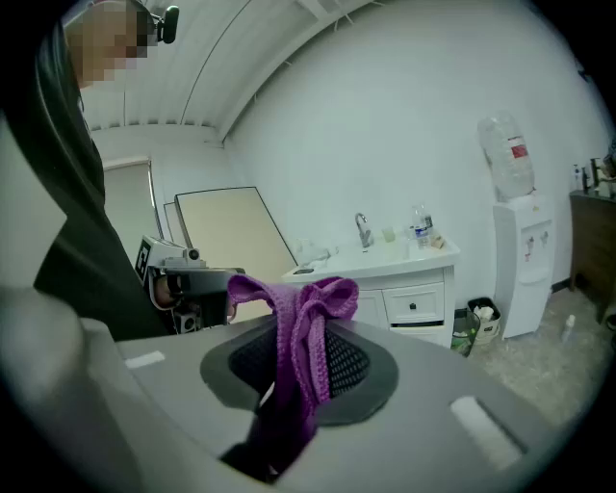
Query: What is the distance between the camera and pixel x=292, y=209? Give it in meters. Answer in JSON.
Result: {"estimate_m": 1.46}
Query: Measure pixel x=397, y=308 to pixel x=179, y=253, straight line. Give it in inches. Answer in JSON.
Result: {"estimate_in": 35}
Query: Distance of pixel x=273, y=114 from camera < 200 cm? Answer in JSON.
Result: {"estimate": true}
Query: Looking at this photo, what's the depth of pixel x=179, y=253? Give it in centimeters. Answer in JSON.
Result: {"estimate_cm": 20}
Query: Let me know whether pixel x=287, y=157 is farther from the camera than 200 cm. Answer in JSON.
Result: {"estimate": false}
